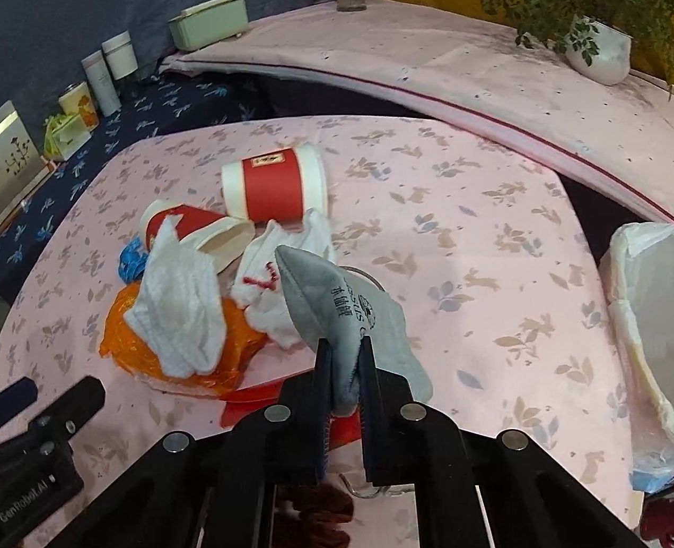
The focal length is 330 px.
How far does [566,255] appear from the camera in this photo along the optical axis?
0.238 meters

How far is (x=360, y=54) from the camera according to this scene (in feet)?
1.416

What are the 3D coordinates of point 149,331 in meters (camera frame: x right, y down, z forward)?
(-0.127, 0.039, 0.194)

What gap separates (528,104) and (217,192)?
1.289 ft

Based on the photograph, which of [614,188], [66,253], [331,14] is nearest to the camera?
[614,188]

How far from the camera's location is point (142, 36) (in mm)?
609

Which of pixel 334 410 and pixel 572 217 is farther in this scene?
pixel 572 217

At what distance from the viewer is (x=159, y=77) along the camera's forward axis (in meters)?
0.722

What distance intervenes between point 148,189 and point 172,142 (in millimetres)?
123

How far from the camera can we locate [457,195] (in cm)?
29.3

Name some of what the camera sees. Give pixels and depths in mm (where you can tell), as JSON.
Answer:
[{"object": "white bag", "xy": [629, 251]}, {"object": "grey drawstring pouch", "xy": [343, 309], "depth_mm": 119}]

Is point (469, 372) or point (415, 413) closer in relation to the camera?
point (415, 413)

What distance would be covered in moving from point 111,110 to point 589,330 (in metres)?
1.042

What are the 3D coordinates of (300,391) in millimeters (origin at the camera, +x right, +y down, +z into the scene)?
(-10, 34, 90)

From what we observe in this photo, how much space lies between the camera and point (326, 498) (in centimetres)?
15.3

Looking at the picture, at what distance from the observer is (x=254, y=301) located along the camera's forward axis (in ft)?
0.718

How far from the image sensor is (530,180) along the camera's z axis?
300 mm

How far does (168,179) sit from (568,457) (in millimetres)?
486
